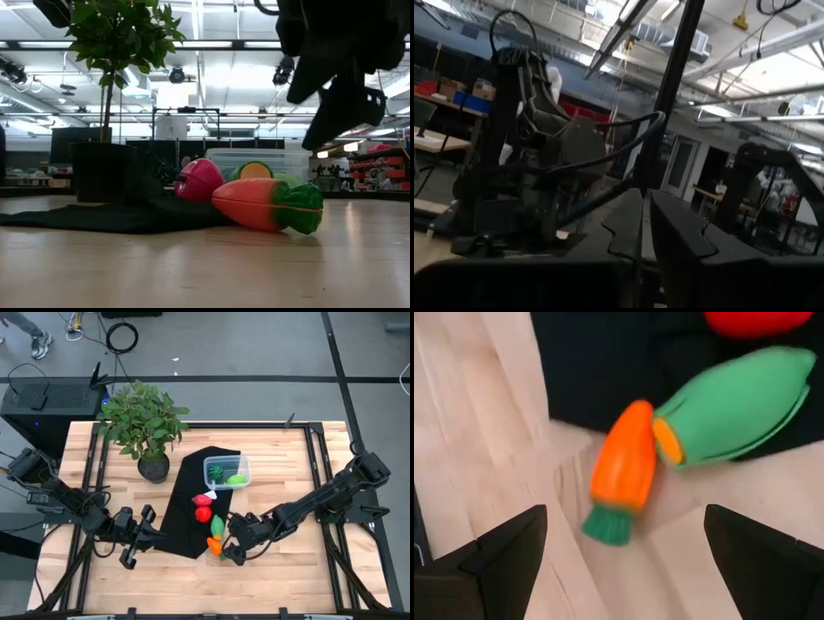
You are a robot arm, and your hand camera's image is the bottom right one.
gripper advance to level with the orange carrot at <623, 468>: 2.2 inches
